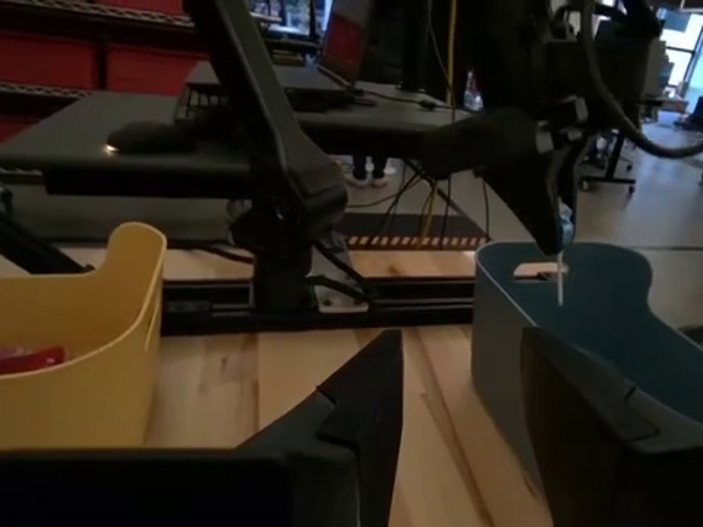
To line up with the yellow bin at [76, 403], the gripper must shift left.
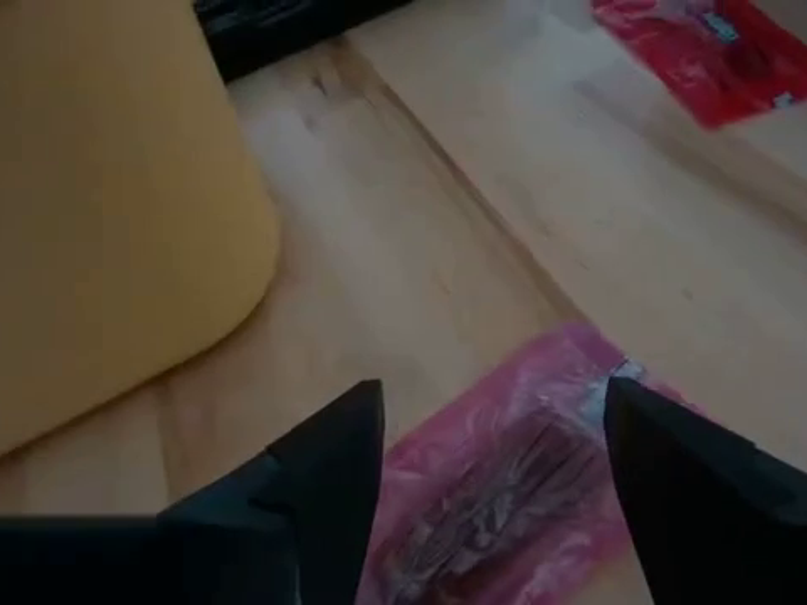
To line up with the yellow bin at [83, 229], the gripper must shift left.
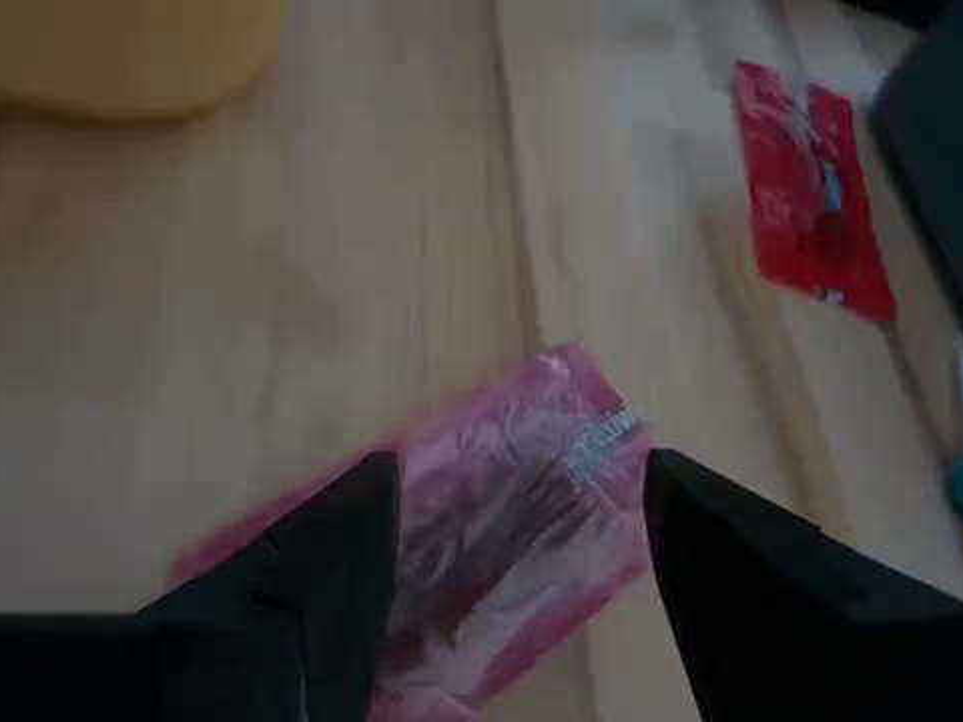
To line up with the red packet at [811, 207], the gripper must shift right.
